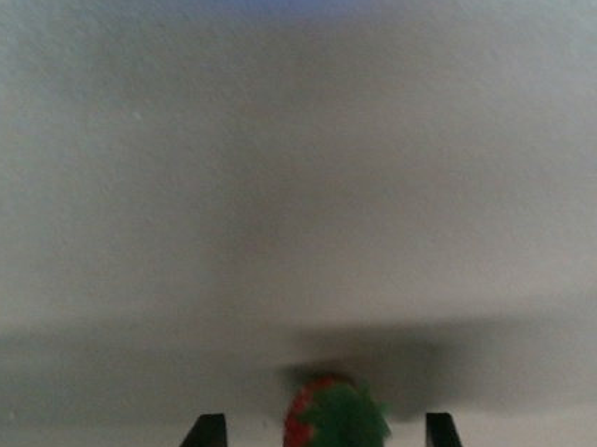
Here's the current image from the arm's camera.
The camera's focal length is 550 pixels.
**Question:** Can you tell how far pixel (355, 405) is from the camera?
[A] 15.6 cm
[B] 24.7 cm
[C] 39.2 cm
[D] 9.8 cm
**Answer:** A

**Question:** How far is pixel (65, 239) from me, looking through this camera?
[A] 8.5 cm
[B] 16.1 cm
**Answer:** B

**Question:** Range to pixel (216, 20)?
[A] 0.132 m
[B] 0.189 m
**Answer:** A

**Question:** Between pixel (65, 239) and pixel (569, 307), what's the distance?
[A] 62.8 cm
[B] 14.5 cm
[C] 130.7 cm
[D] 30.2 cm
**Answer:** B

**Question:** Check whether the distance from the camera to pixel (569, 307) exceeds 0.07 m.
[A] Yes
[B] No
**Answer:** A

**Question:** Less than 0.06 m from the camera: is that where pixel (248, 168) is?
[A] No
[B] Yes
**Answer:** A

